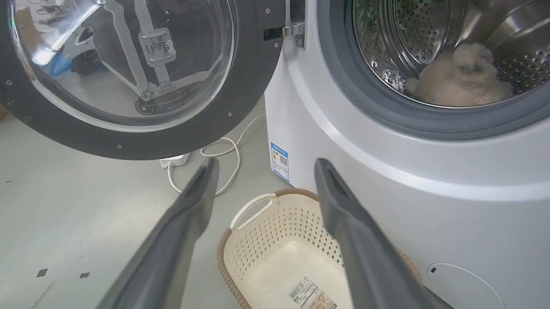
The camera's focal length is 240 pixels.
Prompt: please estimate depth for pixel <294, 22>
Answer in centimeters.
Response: Around 41.7 cm.

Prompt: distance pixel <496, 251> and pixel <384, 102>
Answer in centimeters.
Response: Around 26.2 cm, point to point.

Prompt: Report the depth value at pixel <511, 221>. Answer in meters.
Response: Depth: 0.298 m.

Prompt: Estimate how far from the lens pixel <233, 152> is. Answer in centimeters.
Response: Looks like 87.1 cm.

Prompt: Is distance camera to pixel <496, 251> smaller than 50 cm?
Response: Yes.

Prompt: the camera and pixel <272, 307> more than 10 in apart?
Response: Yes.

